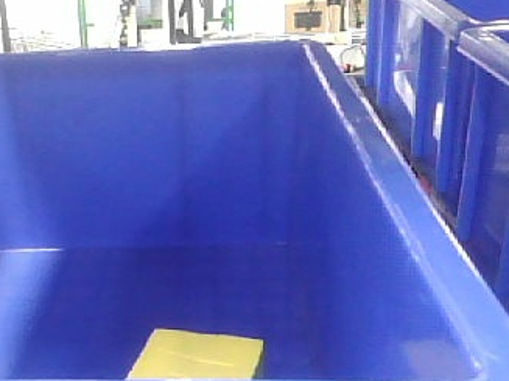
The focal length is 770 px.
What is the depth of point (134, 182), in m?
0.64
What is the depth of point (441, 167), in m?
0.66
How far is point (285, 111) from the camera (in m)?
0.61
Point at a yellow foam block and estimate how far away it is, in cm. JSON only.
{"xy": [196, 353], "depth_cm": 40.3}
